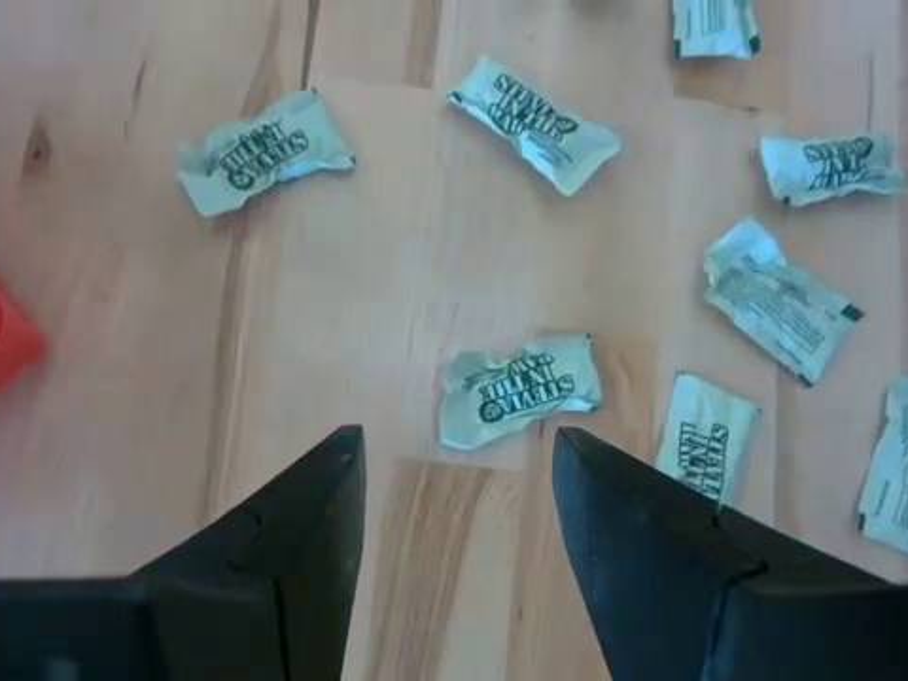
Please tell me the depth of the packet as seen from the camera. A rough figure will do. I'd estimate 0.20 meters.
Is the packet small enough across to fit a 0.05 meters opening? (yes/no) Yes
